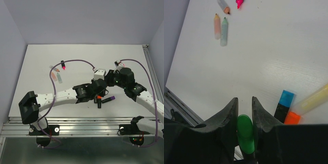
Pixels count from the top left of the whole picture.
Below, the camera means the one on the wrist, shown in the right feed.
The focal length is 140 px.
1. Tell me the distance between the pale teal barrel at (223, 31) and the orange cap at (292, 118). Tell me briefly.
About 13.9 inches.
2. Can you tell how far the pale yellow pen at (326, 94) is from the camera? Tell me briefly.
Somewhere near 9.6 inches.
3. Determine the distance from the blue cap at (287, 97) to the pale yellow pen at (326, 94). Tell me briefly.
approx 3.0 inches
